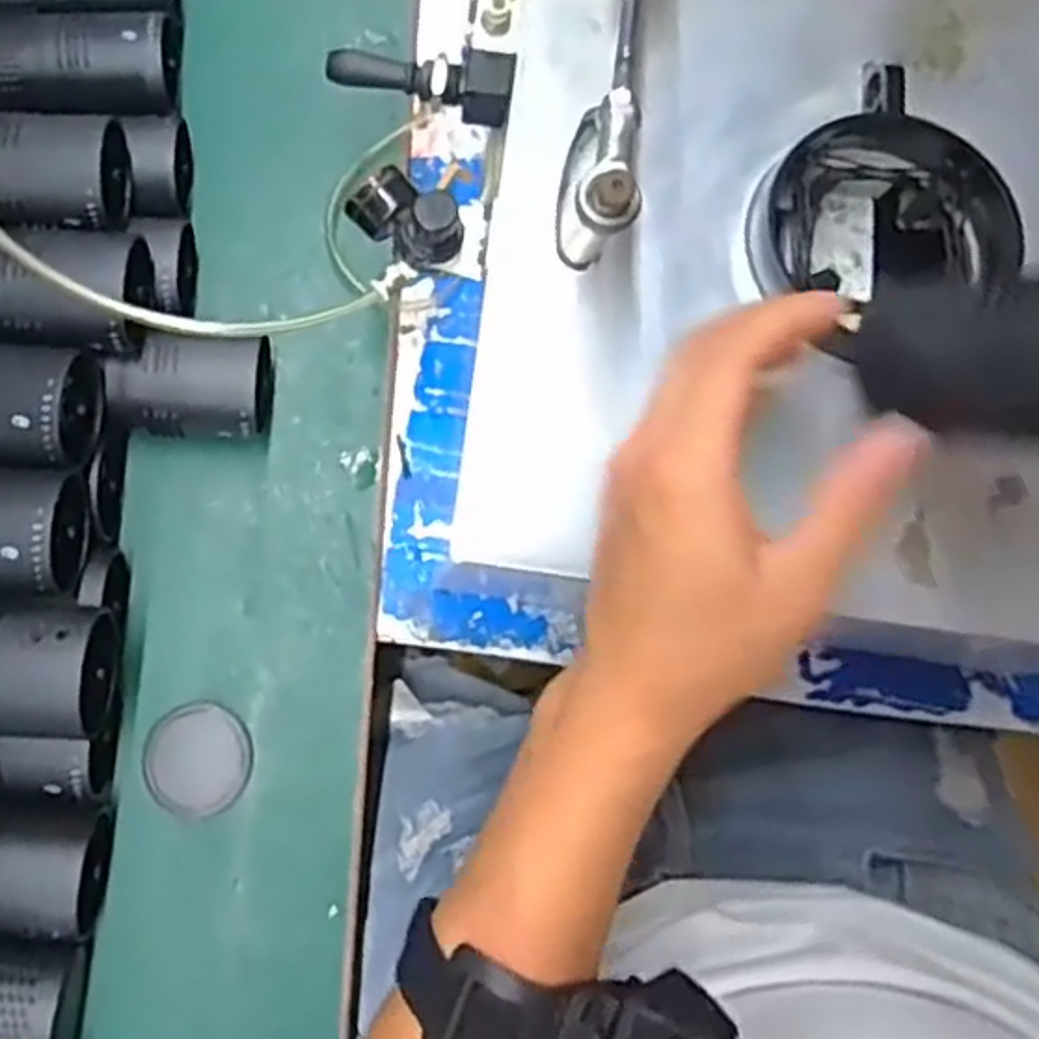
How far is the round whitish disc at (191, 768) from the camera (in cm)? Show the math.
Edges: (197, 701), (197, 821)
Real size ≈ 5.8 cm
Apparent size = 821 − 701 = 120 px
Focal length ≈ 1040 px
Distance from the camera = focal length × real size ÷ apparent size = 1040 × 5.8 ÷ 120 = 50.3 cm
